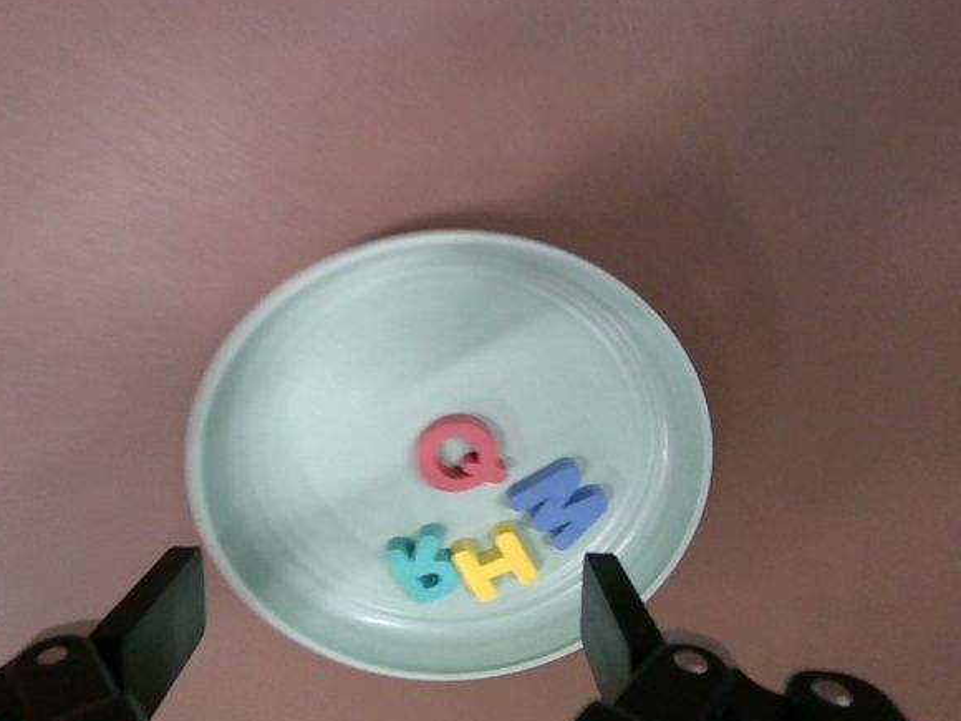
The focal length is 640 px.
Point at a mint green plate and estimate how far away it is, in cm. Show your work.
Location: (313, 337)
Edge pixels: (186, 456), (711, 456)
Apparent size = 711 - 186 = 525 px
Real size ≈ 19.8 cm
Distance = focal length × real size / apparent size = 640 × 19.8 / 525 = 24.1 cm
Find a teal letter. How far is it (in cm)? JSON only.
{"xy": [423, 566], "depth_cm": 28.1}
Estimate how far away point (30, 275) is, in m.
0.24
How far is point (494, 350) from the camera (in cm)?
25.3
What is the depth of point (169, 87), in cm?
22.0
